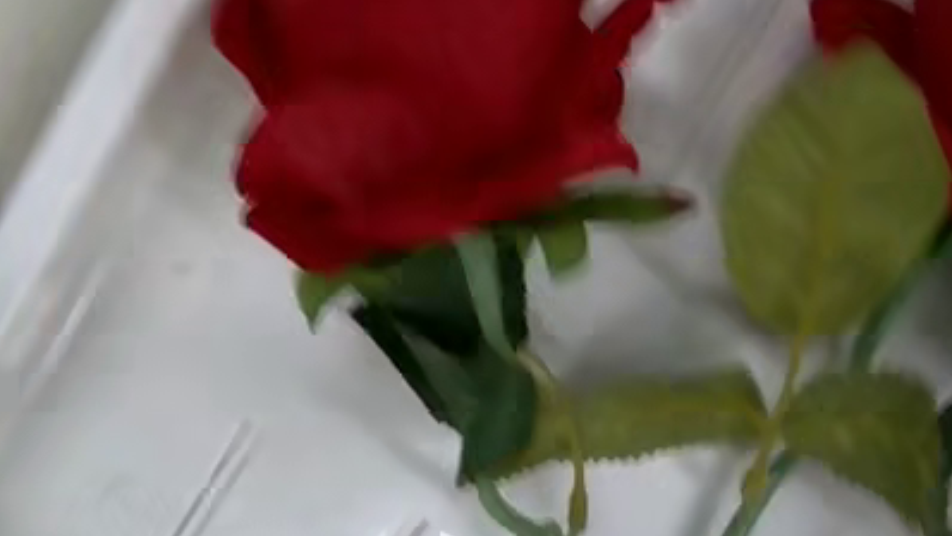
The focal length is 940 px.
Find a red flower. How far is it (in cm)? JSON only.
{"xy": [419, 75], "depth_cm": 15.0}
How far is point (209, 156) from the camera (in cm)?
21.5
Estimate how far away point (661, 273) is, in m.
0.221
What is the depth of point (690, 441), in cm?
22.1
